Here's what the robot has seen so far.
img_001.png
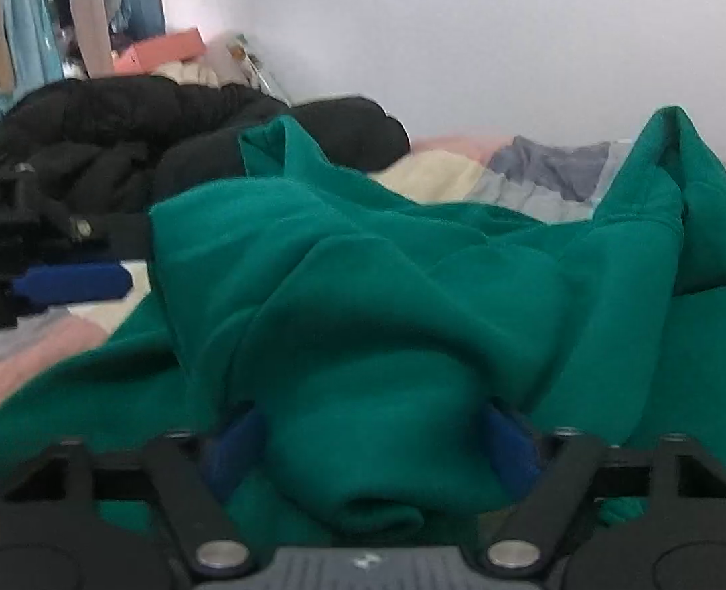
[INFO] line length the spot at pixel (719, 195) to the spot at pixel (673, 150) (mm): 47
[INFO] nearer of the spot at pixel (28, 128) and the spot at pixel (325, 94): spot at pixel (28, 128)
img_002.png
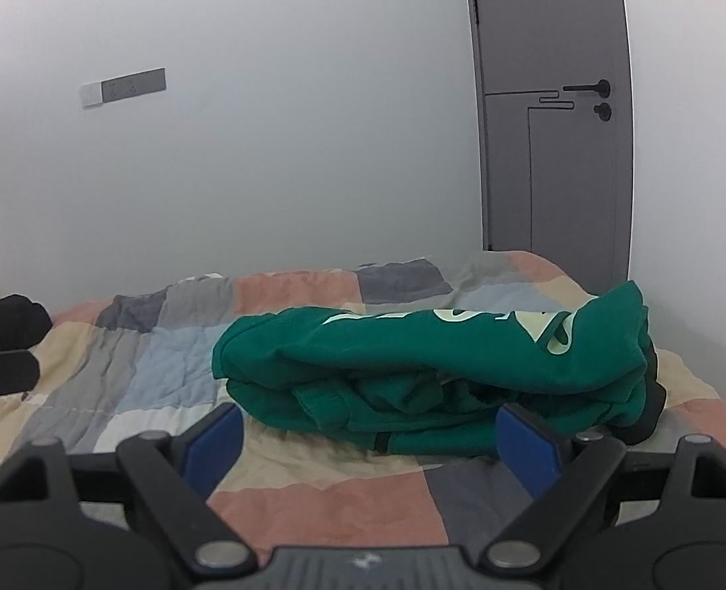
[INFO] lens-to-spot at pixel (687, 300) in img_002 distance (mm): 976
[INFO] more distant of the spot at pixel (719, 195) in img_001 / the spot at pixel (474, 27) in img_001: spot at pixel (474, 27) in img_001
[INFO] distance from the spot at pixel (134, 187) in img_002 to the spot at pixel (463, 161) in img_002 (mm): 1314
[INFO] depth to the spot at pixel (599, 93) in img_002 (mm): 1156
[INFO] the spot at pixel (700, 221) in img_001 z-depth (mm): 252
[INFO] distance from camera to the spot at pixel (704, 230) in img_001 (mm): 252
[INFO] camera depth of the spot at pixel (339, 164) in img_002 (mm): 1883
